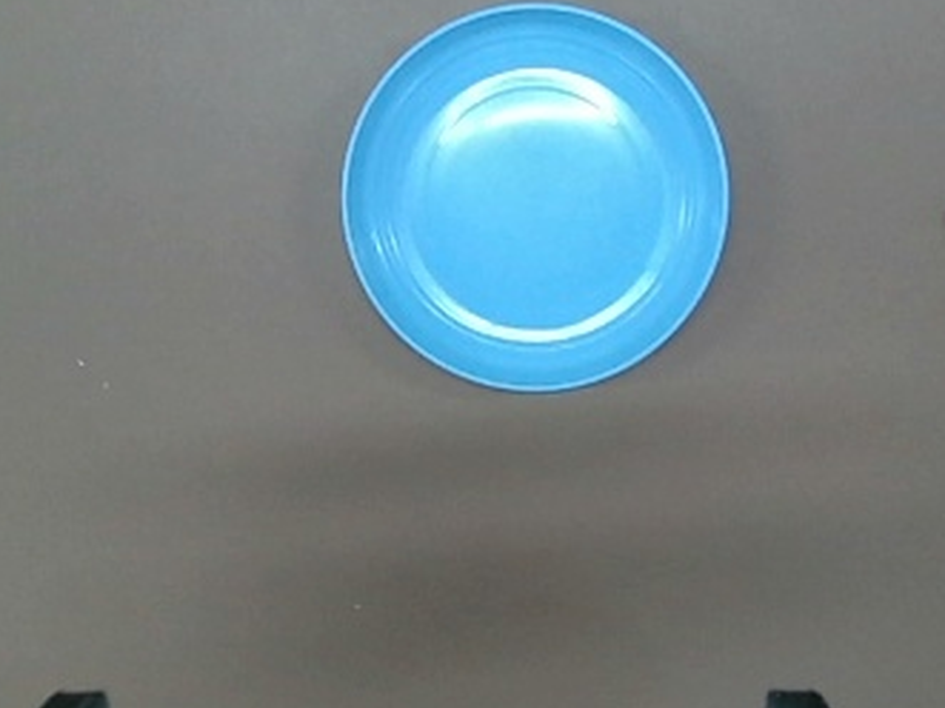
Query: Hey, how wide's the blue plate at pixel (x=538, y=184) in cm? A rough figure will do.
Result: about 20 cm
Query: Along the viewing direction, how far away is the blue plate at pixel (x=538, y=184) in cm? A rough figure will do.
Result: about 58 cm
